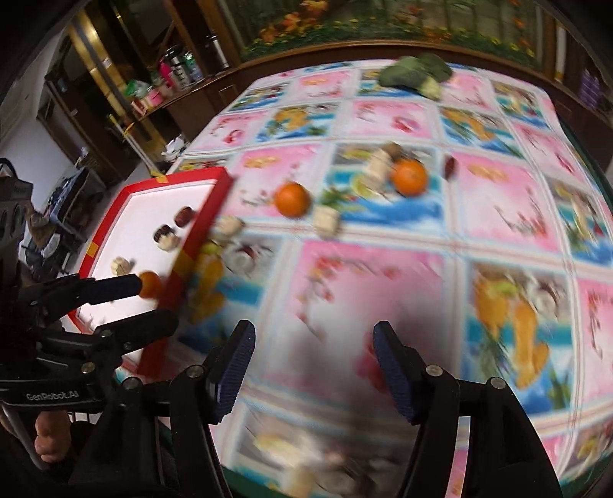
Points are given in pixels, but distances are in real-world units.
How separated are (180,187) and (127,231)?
0.394 ft

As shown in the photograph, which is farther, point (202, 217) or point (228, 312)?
point (202, 217)

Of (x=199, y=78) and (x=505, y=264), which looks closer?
(x=505, y=264)

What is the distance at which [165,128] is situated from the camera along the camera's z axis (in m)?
1.519

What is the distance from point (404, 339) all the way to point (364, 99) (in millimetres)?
387

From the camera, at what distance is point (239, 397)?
0.517 feet

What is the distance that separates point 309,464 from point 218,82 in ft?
5.412

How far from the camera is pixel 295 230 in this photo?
22.4 centimetres

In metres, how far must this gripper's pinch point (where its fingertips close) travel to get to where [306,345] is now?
0.047

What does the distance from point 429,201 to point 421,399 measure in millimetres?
190

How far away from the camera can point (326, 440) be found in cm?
12.9

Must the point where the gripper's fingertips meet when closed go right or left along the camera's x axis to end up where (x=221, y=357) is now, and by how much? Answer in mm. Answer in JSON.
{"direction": "left", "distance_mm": 37}

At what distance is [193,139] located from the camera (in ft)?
4.700

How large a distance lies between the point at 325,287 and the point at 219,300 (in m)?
0.100

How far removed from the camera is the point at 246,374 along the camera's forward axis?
167 millimetres

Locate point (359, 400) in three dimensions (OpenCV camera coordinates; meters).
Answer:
(0.032, 0.094, 0.139)

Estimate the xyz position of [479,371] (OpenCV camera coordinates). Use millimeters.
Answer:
(119, 77, 124)

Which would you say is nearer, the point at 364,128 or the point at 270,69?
the point at 364,128

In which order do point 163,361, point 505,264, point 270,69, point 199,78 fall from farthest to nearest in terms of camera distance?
point 199,78 → point 270,69 → point 163,361 → point 505,264

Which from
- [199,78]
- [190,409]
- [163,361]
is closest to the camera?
[190,409]

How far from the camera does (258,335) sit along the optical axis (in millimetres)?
182

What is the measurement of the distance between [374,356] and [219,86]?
1.594 metres

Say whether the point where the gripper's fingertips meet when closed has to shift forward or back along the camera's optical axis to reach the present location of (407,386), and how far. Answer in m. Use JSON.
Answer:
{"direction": "back", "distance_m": 0.061}

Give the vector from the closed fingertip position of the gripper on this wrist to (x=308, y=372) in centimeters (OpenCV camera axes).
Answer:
(-0.4, 4.2, 2.8)

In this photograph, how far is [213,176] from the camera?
284 millimetres

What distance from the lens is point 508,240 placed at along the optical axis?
16.2 cm

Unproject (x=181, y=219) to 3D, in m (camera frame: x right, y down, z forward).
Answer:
(-0.161, -0.054, 0.255)
